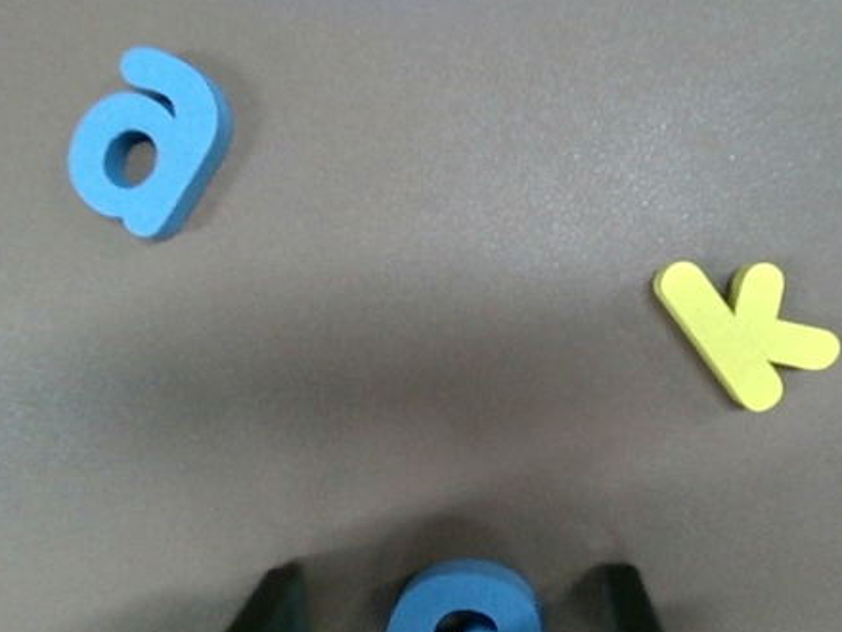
[request] Give your best guess for how wide the looped blue letter at (177, 108) is.
[reply] 25 mm
